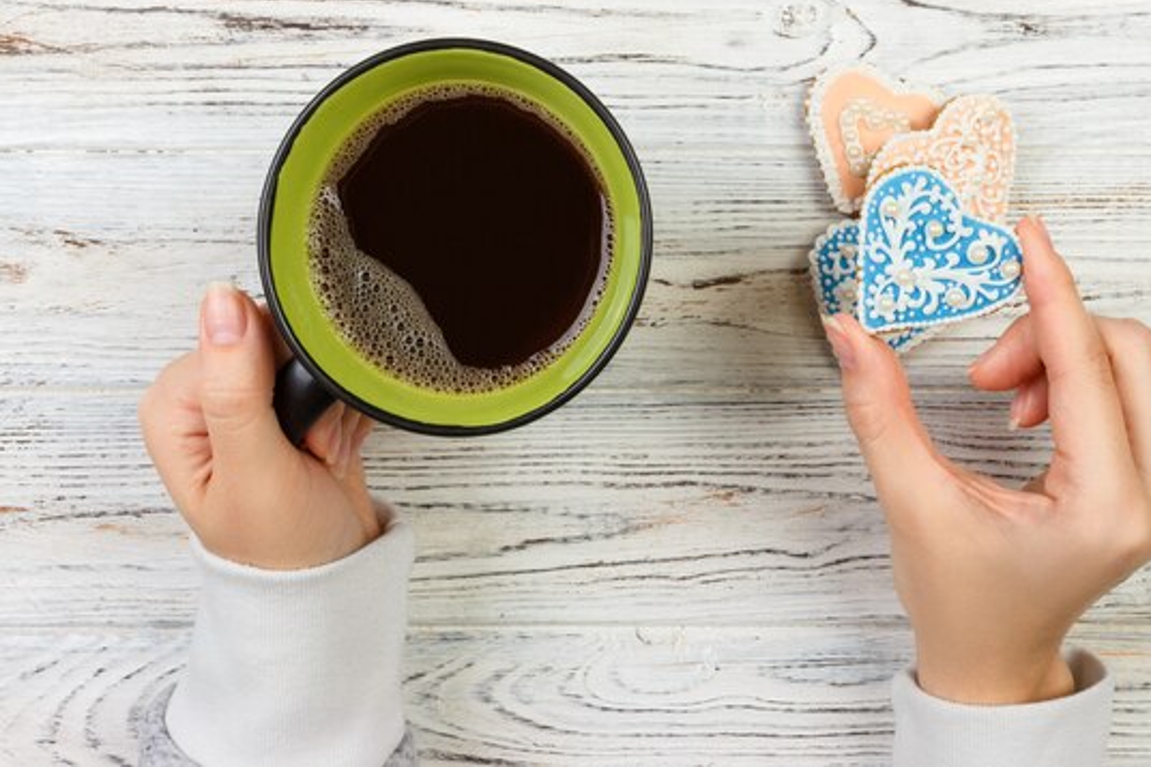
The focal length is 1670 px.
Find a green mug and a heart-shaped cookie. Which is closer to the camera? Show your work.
Green mug: at (297, 288), depth ≈ 49.7 cm
Heart-shaped cookie: at (928, 256), depth ≈ 55.6 cm
Compare the depths: 49.7 < 55.6
Closer to the camera: green mug
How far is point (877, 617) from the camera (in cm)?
59.0
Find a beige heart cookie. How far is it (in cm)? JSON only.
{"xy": [862, 123], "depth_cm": 56.8}
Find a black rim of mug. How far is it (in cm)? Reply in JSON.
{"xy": [271, 209], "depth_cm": 47.3}
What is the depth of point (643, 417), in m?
0.579
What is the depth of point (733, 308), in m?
0.577
